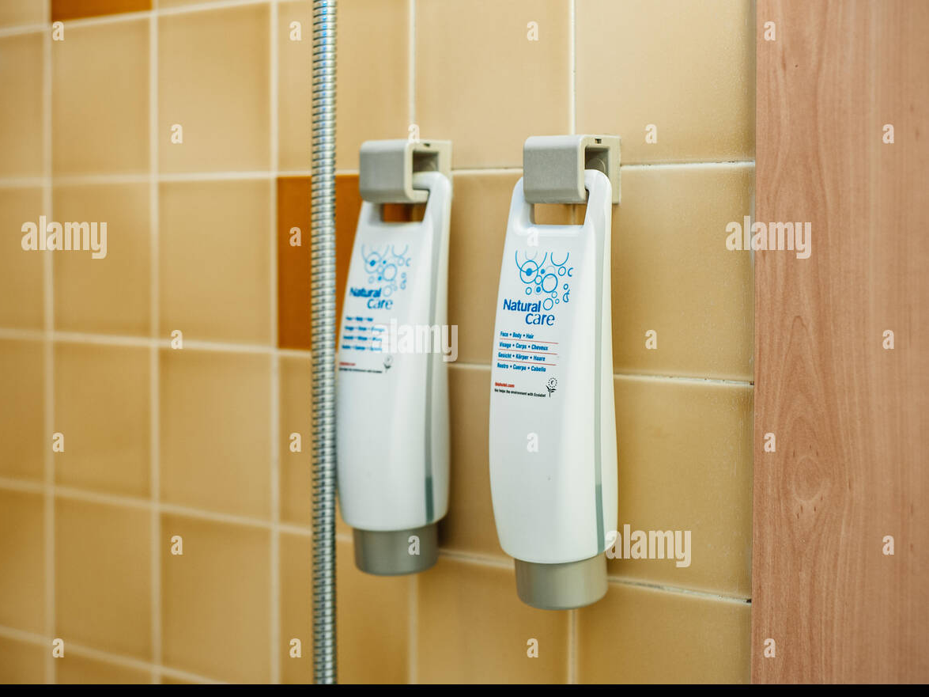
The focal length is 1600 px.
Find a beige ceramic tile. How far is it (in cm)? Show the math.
Pixel: (686, 478)
Endpoints: (672, 381), (703, 589)
Apparent size = √((703 - 672)² + (589 - 381)²) = 210 px
Actual size ≈ 10.3 cm
Distance = focal length · actual size / apparent size = 1600 · 10.3 / 210 = 78.5 cm
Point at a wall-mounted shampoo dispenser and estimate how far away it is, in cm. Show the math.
Pixel: (556, 378)
Endpoints: (552, 604), (560, 140)
Apparent size = √((560 - 552)² + (604 - 140)²) = 464 px
Actual size ≈ 22.0 cm
Distance = focal length · actual size / apparent size = 1600 · 22.0 / 464 = 75.9 cm
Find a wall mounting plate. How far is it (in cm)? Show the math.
Pixel: (568, 167)
Endpoints: (522, 175), (621, 157)
Apparent size = √((621 - 522)² + (175 - 157)²) = 101 px
Actual size ≈ 4.8 cm
Distance = focal length · actual size / apparent size = 1600 · 4.8 / 101 = 76.0 cm
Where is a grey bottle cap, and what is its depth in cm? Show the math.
Pixel: (562, 583)
Endpoints: (515, 585), (606, 579)
Apparent size = √((606 - 515)² + (585 - 579)²) = 91 px
Actual size ≈ 4.4 cm
Distance = focal length · actual size / apparent size = 1600 · 4.4 / 91 = 77.4 cm
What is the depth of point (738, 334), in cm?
77.0
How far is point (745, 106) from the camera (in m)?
0.761
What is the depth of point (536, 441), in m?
0.756
